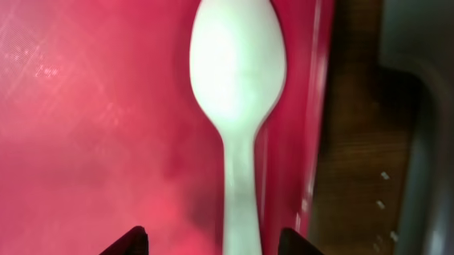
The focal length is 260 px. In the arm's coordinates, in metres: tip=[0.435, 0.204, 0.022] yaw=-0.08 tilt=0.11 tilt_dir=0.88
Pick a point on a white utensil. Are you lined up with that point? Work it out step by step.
White utensil: pixel (237, 46)
Where the gripper would land: (208, 198)
Error right in the picture: about 0.010 m
Error up in the picture: about 0.066 m
Picture right, in the arm's axes = (cos(yaw), sin(yaw)) = (cos(-0.08), sin(-0.08)) = (0.997, -0.080)
Picture up, in the arm's axes = (-sin(yaw), cos(yaw)) = (0.080, 0.997)
Move = error right * picture right + error up * picture up = 0.010 * (0.997, -0.080) + 0.066 * (0.080, 0.997) = (0.015, 0.065) m
Goal = tip + move = (0.435, 0.204) + (0.015, 0.065) = (0.450, 0.269) m
Distance to move = sqrt(0.015^2 + 0.065^2) = 0.067 m
Lined up (within 0.02 m)? 0.067 >= 0.02, so no
